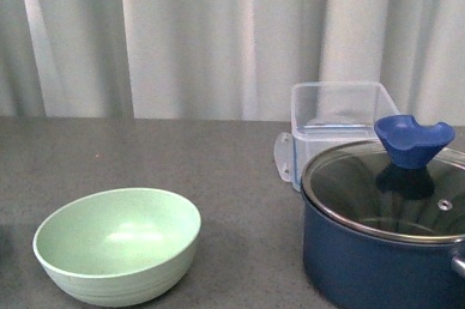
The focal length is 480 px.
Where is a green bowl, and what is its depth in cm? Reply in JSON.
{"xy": [116, 247], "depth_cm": 45.0}
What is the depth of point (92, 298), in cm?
36.2
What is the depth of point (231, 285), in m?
0.419
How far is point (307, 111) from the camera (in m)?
0.739
